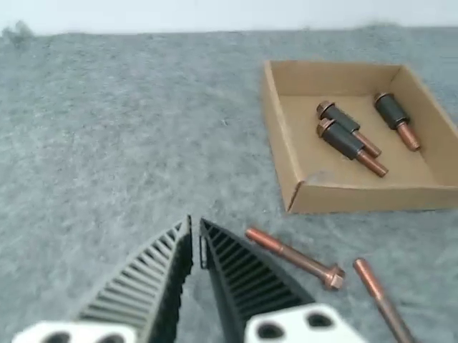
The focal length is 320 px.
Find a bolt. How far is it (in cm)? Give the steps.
Position in the image: (293, 258)
Edge pixels: (255, 228), (342, 283)
Apparent size = sqrt((342 - 255)**2 + (283 - 228)**2) = 103 px
Physical size ~ 6.7 cm
Distance = focal length * physical size / apparent size = 320 * 6.7 / 103 = 20.8 cm
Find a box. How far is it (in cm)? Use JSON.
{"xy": [373, 196], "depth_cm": 23.2}
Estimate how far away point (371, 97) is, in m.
0.353
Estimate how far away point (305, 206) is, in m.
0.240
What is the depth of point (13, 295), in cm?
19.8
